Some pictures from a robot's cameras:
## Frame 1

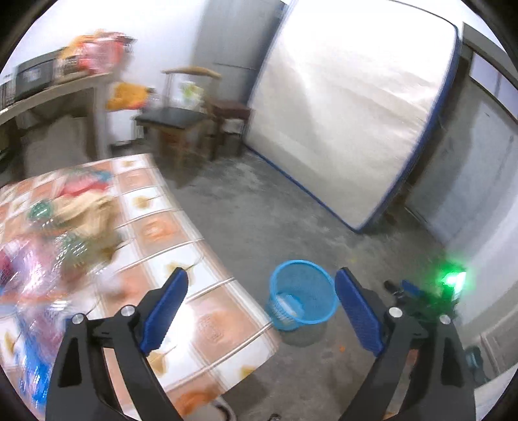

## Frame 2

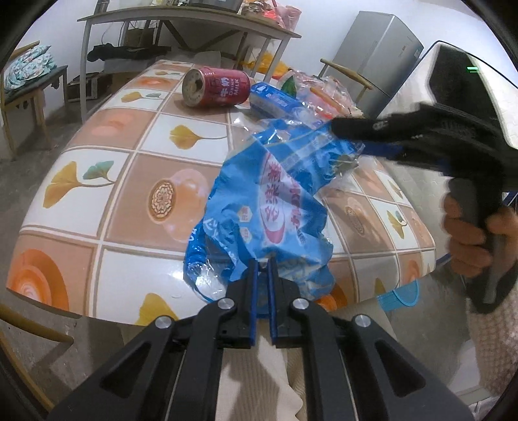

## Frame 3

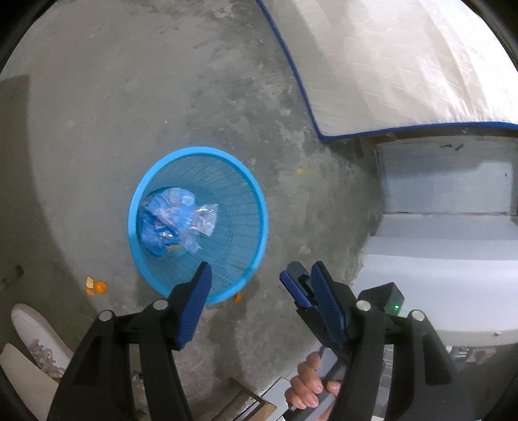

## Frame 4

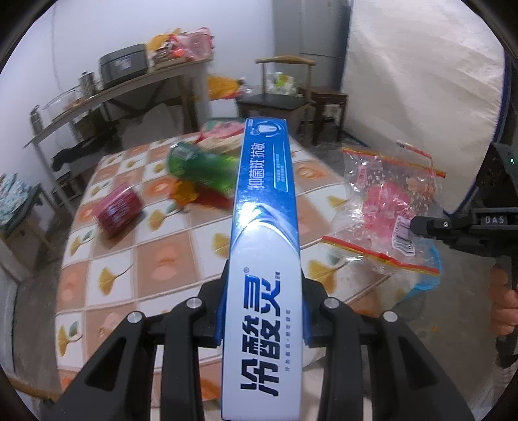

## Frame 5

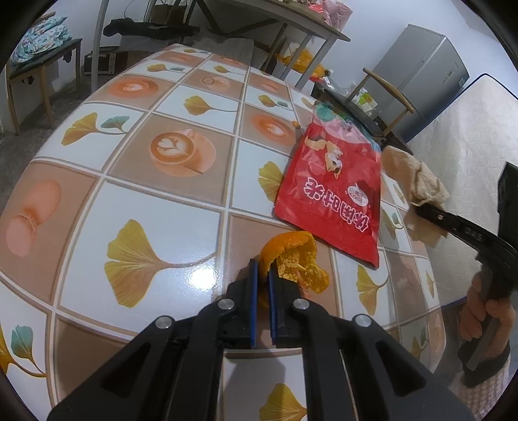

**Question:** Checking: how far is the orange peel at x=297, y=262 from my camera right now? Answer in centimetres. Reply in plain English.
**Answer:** The camera is 11.2 centimetres from the orange peel at x=297, y=262.

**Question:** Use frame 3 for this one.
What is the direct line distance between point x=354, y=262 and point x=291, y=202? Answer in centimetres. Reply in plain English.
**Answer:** Straight line: 89.3 centimetres.

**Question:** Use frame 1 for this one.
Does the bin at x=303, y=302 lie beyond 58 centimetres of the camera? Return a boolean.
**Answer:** True

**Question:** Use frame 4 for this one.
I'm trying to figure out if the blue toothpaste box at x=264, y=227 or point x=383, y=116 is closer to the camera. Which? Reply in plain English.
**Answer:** Should be the blue toothpaste box at x=264, y=227.

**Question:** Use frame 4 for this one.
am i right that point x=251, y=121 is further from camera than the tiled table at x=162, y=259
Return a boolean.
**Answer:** False

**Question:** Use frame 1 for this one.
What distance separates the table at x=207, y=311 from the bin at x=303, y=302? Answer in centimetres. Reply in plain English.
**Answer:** roughly 61.5 centimetres

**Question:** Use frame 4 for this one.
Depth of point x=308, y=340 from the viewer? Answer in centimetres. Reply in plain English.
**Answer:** Roughly 6.4 centimetres.

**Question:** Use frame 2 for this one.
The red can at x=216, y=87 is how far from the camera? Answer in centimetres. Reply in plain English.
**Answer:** It's roughly 22.7 centimetres from the lens.

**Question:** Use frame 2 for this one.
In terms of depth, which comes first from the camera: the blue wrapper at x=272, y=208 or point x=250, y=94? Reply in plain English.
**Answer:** The blue wrapper at x=272, y=208, by the look of it.

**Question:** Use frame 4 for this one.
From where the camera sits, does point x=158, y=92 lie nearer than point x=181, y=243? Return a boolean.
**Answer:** False

